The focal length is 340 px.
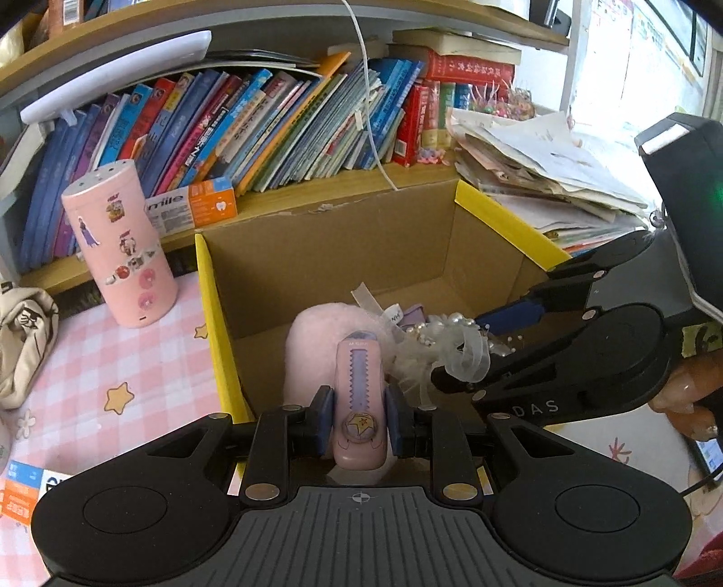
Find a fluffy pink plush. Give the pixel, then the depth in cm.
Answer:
(316, 333), 21.5 cm

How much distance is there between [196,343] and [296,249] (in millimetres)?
138

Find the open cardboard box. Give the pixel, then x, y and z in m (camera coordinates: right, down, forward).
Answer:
(316, 253), at (-0.039, -0.048, 0.275)

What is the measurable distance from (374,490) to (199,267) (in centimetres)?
17.9

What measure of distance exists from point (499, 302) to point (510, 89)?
475mm

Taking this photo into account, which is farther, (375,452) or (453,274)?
(453,274)

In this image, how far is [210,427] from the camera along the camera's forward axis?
0.278 ft

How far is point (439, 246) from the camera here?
0.337m

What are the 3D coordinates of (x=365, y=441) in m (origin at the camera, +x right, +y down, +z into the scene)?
(0.001, 0.052, 0.128)

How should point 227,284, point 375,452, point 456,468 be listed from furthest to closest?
1. point 227,284
2. point 375,452
3. point 456,468

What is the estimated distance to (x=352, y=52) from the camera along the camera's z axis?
37.9cm

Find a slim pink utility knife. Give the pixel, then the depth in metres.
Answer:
(359,401), 0.138 metres

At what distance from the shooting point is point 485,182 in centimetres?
42.2

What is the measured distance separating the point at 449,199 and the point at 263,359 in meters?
0.227

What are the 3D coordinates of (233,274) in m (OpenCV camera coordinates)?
(-0.102, -0.029, 0.251)

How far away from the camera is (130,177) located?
0.235m

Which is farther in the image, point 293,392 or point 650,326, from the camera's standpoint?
point 293,392

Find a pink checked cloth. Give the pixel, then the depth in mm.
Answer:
[112, 361], 274 mm

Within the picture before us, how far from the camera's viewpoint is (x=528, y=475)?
61 millimetres

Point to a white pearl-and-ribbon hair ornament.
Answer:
(445,351)

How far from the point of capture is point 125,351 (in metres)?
0.283

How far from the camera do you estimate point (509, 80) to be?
1.601 feet
